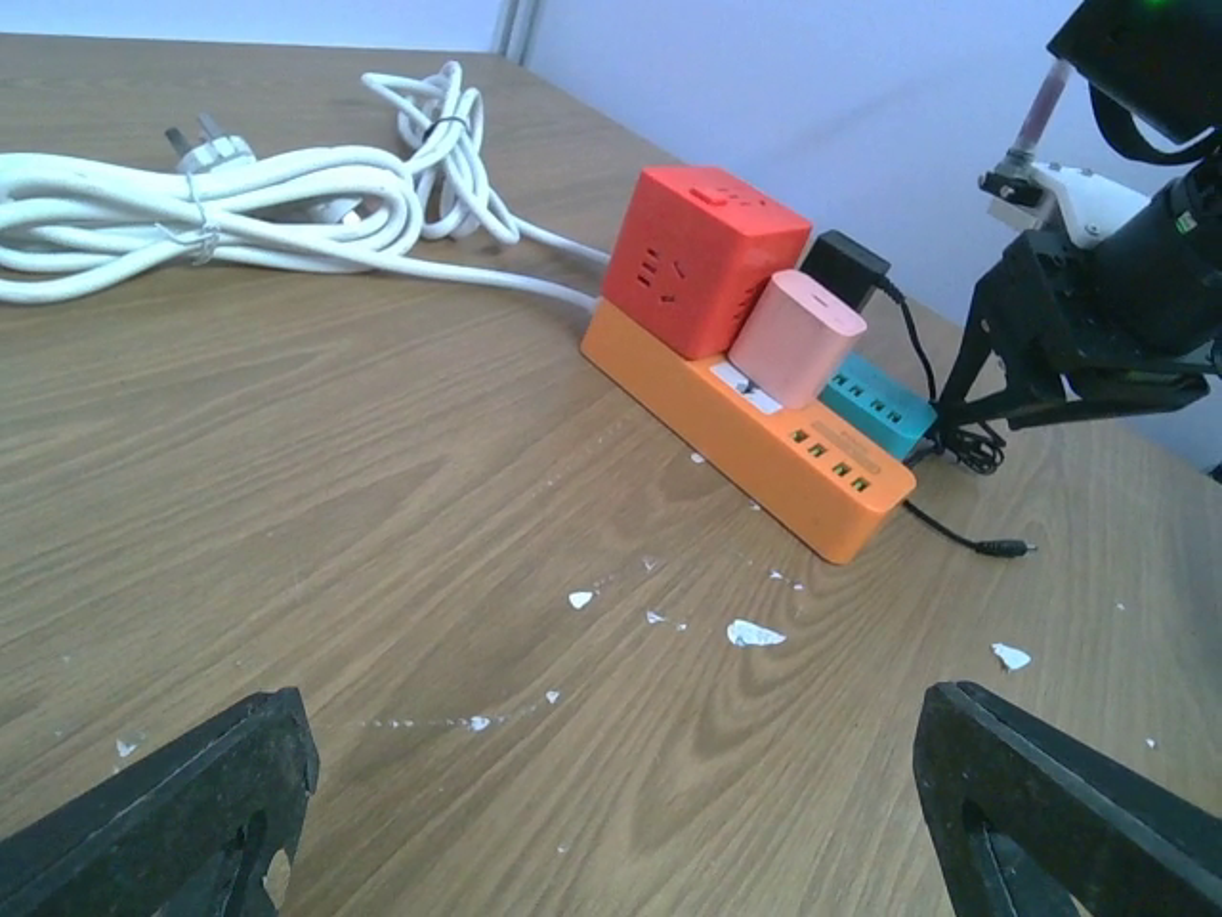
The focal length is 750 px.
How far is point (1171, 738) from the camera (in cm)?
29.7
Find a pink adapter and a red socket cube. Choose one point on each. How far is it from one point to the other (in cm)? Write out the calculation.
Pink adapter: pixel (793, 335), depth ≈ 30.7 cm
Red socket cube: pixel (703, 234), depth ≈ 29.4 cm
Offset in the image plane ≈ 5.4 cm
Depth offset = 30.7 − 29.4 = 1.3 cm
Straight-line distance = √(offset in the image plane² + depth offset²) = √(5.4² + 1.3²) = 5.6 cm
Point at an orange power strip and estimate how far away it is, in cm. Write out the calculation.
Pixel: (749, 421)
Edges: (618, 308), (879, 526)
Apparent size = √((879 − 618)² + (526 − 308)²) = 340 px
Physical size ≈ 14.4 cm
Depth = focal length × physical size / apparent size = 750 × 14.4 / 340 = 31.8 cm
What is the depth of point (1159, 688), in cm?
32.0
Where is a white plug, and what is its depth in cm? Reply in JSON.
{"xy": [214, 153], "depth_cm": 32.1}
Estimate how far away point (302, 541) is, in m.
0.225
